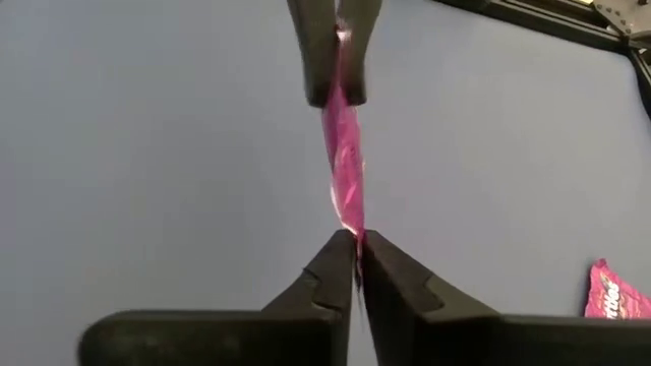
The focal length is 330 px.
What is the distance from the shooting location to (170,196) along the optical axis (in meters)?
0.22

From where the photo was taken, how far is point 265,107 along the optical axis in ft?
0.89

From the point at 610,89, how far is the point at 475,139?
0.915 feet

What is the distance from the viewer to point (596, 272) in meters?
0.30

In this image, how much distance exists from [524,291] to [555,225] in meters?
0.09

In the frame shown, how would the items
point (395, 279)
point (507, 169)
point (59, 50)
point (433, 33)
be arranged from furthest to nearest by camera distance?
point (433, 33), point (507, 169), point (59, 50), point (395, 279)

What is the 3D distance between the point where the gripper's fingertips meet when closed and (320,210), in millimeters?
139

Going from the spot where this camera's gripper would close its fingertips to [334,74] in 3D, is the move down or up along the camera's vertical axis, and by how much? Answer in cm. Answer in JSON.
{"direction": "up", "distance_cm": 4.5}

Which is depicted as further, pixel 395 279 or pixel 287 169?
pixel 287 169

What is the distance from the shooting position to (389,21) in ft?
1.19

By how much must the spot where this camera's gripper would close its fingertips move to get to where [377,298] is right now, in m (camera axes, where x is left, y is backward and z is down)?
(-0.002, 0.028, 0.010)

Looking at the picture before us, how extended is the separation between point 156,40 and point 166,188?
0.436 ft

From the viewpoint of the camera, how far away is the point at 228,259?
0.701 feet

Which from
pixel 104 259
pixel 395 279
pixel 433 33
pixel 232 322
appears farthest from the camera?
pixel 433 33

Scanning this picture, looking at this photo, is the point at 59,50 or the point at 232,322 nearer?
the point at 232,322

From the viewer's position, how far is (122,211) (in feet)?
0.68

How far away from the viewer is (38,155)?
205mm

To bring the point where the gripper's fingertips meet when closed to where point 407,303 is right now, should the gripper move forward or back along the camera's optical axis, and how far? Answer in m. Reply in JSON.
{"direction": "back", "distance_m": 0.047}

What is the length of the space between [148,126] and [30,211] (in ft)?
0.28

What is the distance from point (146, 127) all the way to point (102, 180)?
4.7 cm

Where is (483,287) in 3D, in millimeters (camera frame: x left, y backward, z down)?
(-124, -262, 83)

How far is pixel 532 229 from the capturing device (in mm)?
303

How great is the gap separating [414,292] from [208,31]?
296 mm

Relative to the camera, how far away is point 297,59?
302mm

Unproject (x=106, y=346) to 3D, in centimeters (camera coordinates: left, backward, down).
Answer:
(2.4, -3.5, 1.8)

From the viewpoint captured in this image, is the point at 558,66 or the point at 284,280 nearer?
the point at 284,280

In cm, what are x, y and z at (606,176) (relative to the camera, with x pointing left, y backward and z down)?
(-31.4, -36.8, -0.9)
